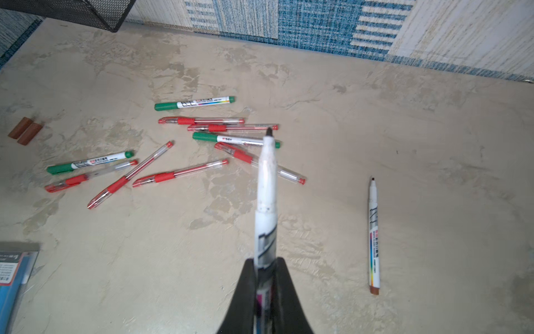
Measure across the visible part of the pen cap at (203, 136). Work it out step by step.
True size ~ 4.2 cm
Endpoints: (192, 135), (217, 138)
Size in pixels = sqrt((217 - 192)**2 + (138 - 135)**2) = 25 px
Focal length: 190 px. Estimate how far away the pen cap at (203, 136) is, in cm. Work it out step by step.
Depth = focal length * true size / size in pixels = 190 * 4.2 / 25 = 31.9 cm
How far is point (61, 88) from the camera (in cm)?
38.5
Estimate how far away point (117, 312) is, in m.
0.241
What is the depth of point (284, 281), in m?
0.076
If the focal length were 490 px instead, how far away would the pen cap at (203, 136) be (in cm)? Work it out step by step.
Depth = focal length * true size / size in pixels = 490 * 4.2 / 25 = 82.3 cm
